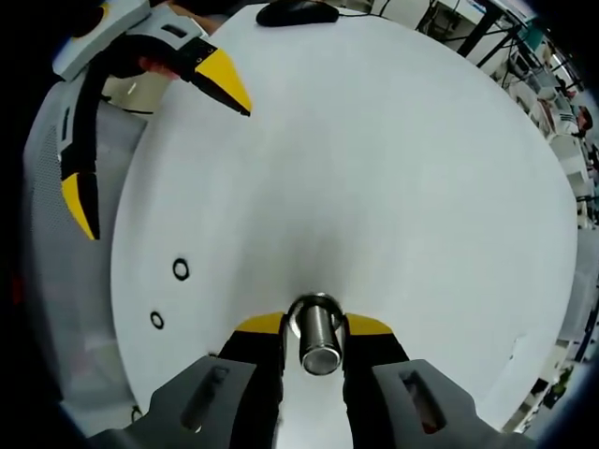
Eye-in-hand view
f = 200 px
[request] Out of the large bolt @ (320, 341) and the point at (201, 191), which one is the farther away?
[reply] The point at (201, 191)
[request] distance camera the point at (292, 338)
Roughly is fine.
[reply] 14 cm
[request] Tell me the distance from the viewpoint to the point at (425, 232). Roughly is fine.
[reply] 15 cm
